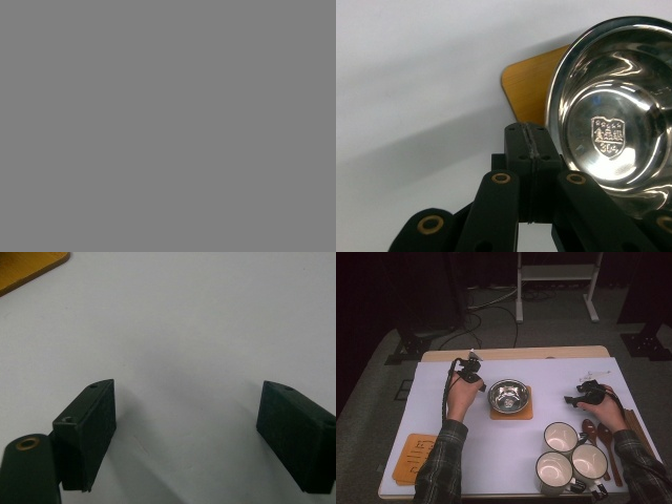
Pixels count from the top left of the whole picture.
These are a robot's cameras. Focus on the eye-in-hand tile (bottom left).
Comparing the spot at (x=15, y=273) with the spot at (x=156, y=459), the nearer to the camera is the spot at (x=156, y=459).
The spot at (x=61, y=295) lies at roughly 14.8 cm from the camera.
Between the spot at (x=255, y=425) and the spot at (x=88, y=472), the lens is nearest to the spot at (x=88, y=472).
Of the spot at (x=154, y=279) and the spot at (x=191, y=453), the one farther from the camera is the spot at (x=154, y=279).
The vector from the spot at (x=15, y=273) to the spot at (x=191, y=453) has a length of 16.4 cm.
